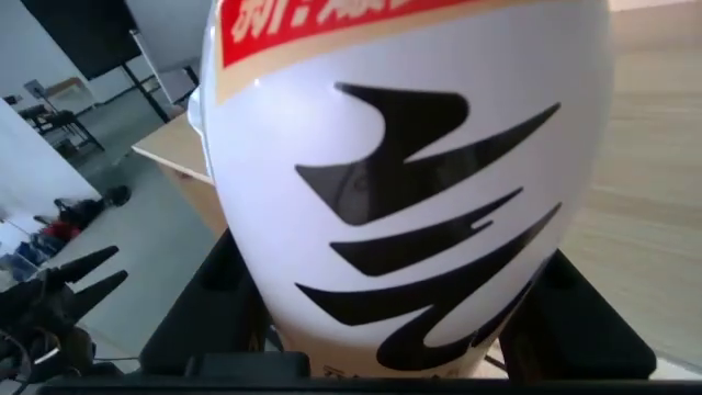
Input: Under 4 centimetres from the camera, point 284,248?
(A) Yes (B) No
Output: B
